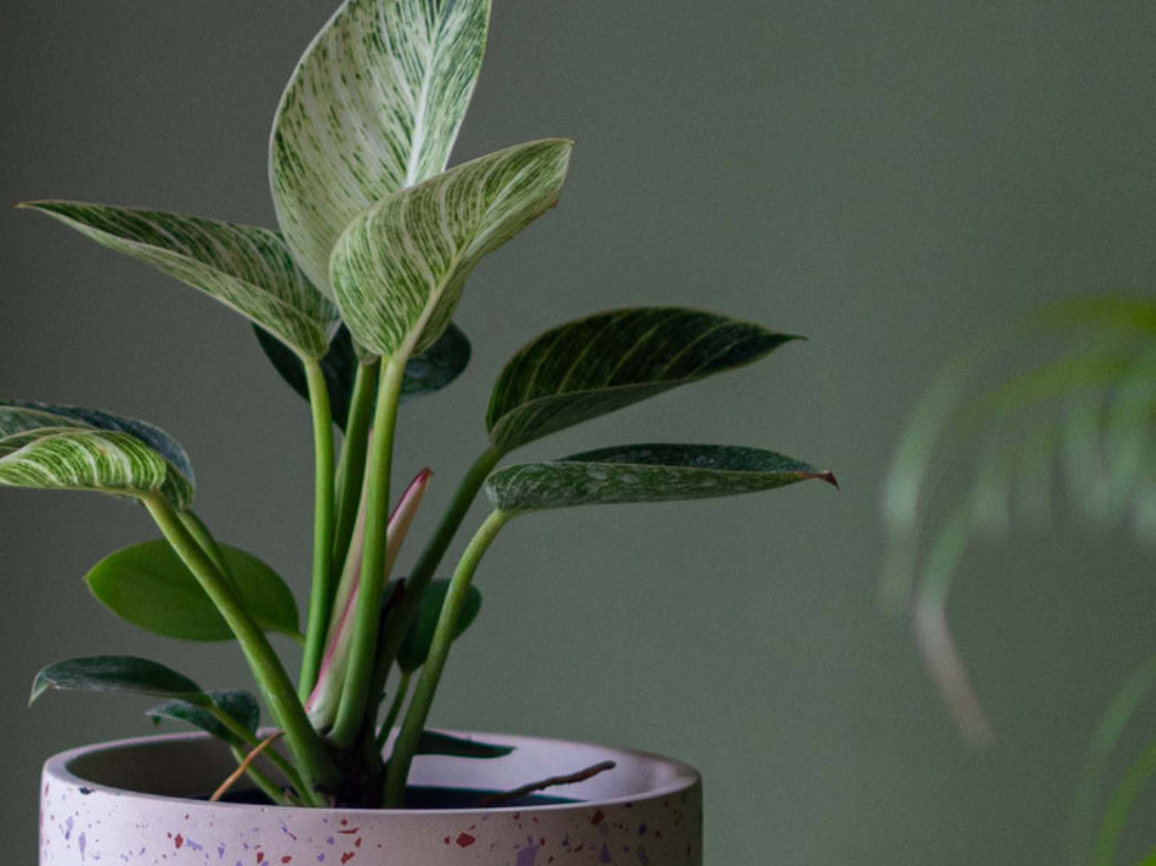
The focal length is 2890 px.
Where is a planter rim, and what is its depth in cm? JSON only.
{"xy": [429, 766], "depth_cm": 90.0}
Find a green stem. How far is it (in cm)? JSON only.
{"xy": [370, 557], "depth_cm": 80.7}
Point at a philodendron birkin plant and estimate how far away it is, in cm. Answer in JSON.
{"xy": [358, 372], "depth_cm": 84.4}
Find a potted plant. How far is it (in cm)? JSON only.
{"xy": [335, 818], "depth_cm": 74.2}
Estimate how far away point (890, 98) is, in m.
1.040
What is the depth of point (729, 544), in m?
1.089
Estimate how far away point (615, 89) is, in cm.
110.0
